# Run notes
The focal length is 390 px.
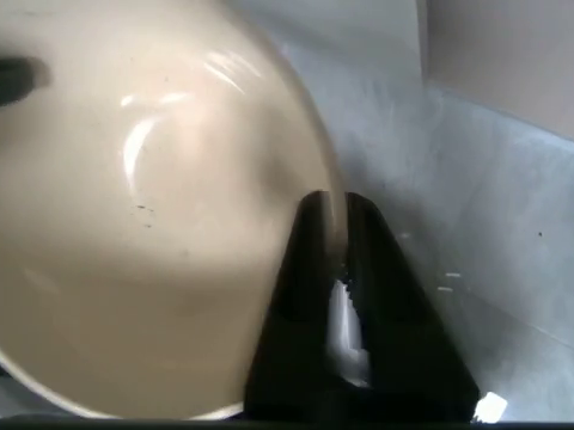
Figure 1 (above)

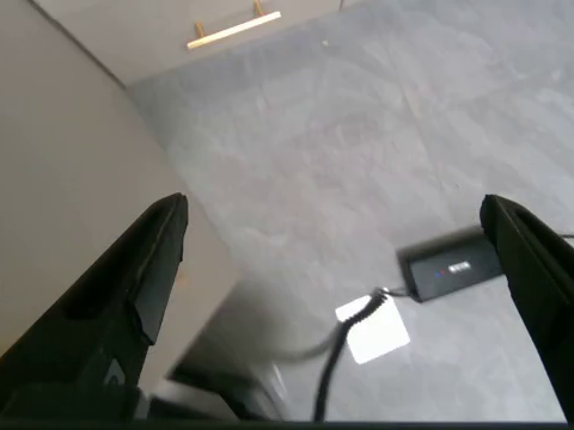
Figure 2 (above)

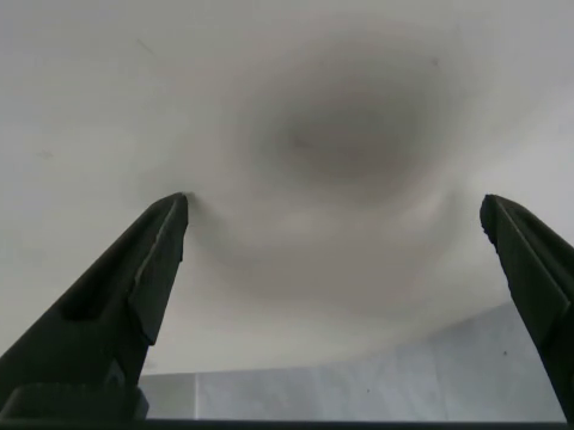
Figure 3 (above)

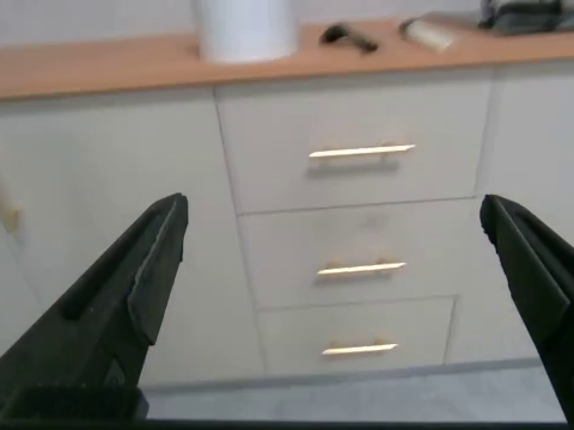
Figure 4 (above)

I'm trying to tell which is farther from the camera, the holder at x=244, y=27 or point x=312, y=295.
point x=312, y=295
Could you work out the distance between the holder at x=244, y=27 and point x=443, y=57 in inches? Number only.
10.9
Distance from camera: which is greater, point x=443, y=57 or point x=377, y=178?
point x=377, y=178
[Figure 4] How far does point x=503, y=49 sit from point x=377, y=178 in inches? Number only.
10.2
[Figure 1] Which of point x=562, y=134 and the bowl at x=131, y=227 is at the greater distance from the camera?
point x=562, y=134
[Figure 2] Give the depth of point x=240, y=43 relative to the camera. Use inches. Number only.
31.8
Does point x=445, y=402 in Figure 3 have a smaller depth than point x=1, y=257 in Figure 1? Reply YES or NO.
NO.
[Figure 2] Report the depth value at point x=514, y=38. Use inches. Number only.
33.0
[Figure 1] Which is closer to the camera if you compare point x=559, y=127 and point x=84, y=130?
point x=84, y=130
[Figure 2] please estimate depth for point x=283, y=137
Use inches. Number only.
32.4
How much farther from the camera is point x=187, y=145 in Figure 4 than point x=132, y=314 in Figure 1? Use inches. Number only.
16.9
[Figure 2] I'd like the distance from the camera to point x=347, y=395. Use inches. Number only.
32.2
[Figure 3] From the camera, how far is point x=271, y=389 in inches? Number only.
32.4
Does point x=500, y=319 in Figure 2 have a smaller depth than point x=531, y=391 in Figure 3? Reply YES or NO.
NO.
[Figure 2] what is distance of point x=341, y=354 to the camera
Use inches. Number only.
32.4
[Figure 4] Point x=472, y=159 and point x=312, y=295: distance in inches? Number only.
15.2
